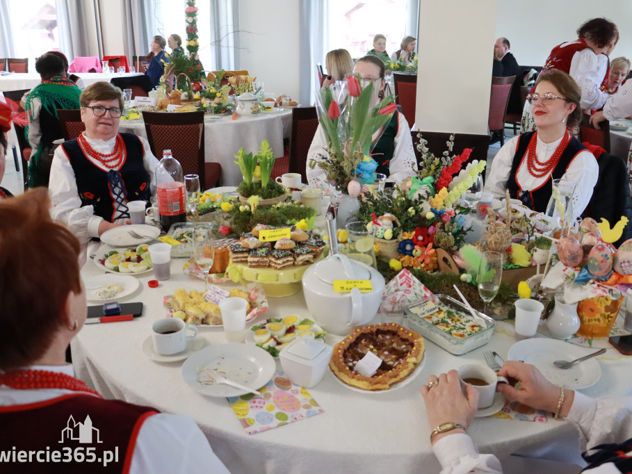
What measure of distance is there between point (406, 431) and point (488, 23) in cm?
277

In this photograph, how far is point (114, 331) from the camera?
4.59ft

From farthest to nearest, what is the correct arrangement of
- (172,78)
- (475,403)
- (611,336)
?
(172,78) > (611,336) > (475,403)

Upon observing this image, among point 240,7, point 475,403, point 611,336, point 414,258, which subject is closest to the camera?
point 475,403

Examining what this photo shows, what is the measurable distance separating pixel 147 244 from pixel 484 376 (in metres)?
1.33

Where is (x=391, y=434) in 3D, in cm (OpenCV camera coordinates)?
(15, 40, 104)

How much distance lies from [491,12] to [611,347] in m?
2.39

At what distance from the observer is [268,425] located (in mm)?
1055

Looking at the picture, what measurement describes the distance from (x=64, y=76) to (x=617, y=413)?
4291mm

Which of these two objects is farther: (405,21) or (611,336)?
(405,21)

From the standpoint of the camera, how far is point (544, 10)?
8607 millimetres

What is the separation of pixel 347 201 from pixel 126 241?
2.84 feet

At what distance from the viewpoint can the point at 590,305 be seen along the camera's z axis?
1.36 metres

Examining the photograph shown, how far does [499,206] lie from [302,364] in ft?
4.78

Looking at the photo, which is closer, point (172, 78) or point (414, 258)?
point (414, 258)

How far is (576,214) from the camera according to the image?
2.43 meters

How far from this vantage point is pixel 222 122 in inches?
169

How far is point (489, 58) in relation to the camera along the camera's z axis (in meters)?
3.16

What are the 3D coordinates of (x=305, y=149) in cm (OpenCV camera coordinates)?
(-8, -70, 413)

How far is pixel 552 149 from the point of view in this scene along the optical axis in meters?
2.57

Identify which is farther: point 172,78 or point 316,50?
point 316,50

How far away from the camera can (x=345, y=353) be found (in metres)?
1.26

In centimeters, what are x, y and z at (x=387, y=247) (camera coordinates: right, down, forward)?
(24, 3, 170)
